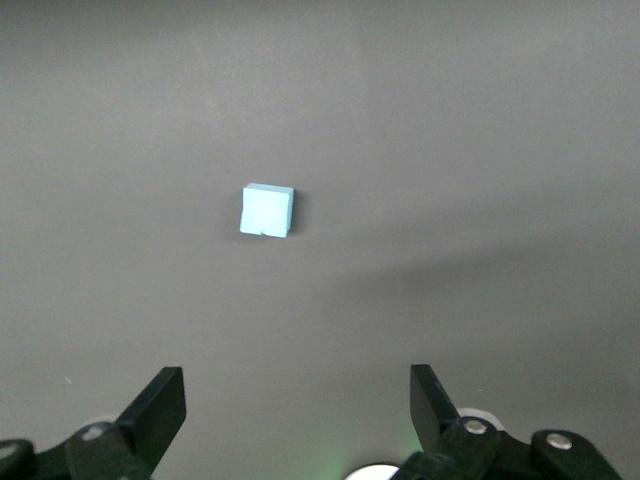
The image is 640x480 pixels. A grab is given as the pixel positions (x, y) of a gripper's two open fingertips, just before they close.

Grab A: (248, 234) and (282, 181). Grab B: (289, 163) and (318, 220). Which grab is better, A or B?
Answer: A

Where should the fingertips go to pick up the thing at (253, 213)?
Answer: [[238, 206], [299, 213]]

